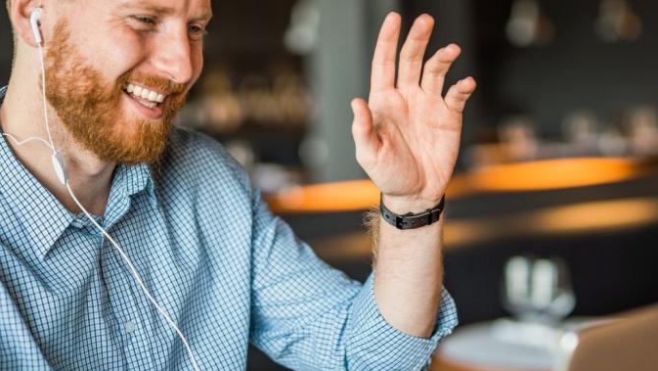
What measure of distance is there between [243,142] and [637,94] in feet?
14.9

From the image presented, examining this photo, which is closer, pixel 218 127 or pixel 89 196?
pixel 89 196

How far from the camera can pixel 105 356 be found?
1527 millimetres

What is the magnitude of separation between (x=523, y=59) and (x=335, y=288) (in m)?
11.1

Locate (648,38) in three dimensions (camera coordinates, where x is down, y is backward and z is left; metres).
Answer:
(-1.48, -12.11, -3.22)

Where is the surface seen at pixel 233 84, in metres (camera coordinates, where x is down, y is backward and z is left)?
(-0.93, -11.05, 0.88)

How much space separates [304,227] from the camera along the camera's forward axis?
3802 millimetres

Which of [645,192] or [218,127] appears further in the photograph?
[218,127]

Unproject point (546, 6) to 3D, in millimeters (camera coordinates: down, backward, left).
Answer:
(-1873, -12571, -2271)

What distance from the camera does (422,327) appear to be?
5.26 feet

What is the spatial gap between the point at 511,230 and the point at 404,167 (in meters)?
2.95

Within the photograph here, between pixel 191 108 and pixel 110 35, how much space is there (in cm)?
901

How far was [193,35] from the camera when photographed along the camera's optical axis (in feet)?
5.19

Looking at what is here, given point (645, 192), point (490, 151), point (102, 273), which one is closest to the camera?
point (102, 273)

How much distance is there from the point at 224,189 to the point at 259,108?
365 inches

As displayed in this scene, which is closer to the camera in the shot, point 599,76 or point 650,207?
point 650,207

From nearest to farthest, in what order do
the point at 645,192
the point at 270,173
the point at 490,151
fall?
the point at 645,192 → the point at 270,173 → the point at 490,151

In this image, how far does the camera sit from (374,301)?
1606 mm

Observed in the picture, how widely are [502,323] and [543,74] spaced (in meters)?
9.44

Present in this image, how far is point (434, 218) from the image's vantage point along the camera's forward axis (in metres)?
1.56

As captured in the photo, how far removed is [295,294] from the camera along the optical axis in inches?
69.3

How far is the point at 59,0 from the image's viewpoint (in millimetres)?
1509

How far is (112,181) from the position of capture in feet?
5.40
